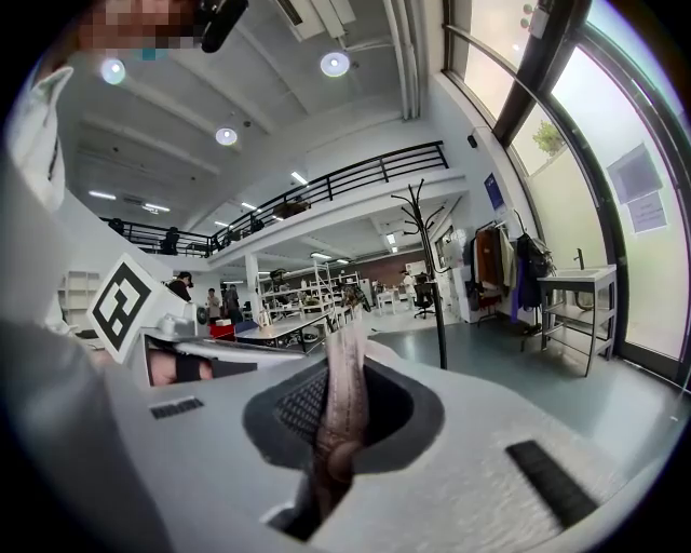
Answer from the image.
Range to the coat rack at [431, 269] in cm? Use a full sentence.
The estimated depth of the coat rack at [431, 269] from the camera is 109 cm.
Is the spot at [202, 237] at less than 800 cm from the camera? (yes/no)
yes
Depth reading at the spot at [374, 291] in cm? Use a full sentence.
The spot at [374, 291] appears at a camera distance of 599 cm.
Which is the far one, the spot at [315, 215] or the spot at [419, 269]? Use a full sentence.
Ranking the spot at [315, 215] and the spot at [419, 269] by depth, the farther comes out as the spot at [419, 269].
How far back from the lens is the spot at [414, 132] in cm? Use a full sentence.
From the viewpoint of this photo, the spot at [414, 132] is 295 cm away.
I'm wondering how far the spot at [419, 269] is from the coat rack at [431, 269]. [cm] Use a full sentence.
Between the coat rack at [431, 269] and the spot at [419, 269], the distance is 489 cm.
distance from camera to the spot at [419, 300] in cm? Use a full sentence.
Relative to the camera, the spot at [419, 300] sits at a depth of 436 cm.
